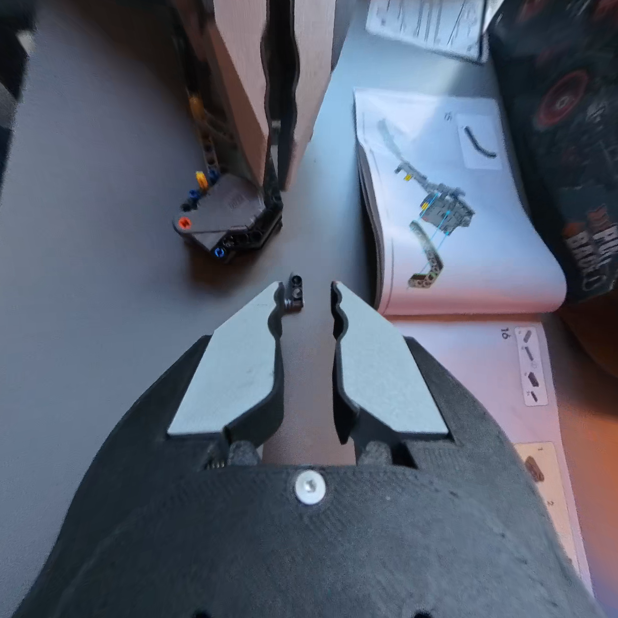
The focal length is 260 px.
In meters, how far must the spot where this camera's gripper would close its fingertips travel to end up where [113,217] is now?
0.140

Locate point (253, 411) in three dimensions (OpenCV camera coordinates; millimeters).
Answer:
(-15, 27, 68)

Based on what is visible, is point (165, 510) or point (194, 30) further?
point (194, 30)

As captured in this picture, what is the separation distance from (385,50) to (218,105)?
6.64 inches

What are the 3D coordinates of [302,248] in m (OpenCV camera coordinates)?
(-0.005, -0.043, 0.183)

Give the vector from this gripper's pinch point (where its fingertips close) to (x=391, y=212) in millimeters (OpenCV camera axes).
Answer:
(53, -47, 13)

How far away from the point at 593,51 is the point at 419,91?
0.103m

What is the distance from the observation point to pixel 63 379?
15.3 cm

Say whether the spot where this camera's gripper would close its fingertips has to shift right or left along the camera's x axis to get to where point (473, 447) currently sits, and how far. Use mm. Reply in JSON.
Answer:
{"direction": "right", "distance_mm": 39}

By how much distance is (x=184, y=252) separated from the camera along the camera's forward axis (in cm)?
17.4

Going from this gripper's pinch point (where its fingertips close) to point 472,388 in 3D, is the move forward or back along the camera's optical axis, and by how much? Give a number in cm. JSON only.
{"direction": "forward", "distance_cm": 2.3}

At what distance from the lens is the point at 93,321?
161 mm

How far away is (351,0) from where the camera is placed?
0.134 m

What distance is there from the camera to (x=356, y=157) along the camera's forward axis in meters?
0.201

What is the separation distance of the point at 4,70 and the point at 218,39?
460 millimetres

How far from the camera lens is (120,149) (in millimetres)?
181

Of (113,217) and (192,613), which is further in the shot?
(113,217)

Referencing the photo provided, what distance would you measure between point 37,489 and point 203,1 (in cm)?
24.9

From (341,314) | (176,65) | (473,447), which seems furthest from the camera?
(176,65)

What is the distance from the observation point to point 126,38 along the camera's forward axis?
7.72 inches

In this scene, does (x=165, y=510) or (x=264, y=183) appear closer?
(x=165, y=510)

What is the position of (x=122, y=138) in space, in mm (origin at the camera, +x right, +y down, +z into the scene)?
(-131, -120, 183)

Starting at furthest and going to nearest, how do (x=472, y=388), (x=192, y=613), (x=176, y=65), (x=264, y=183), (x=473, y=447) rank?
(x=176, y=65)
(x=472, y=388)
(x=264, y=183)
(x=473, y=447)
(x=192, y=613)

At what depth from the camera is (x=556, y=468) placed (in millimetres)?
173

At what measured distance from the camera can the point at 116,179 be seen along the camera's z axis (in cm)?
17.7

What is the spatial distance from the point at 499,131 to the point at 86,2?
0.341 meters
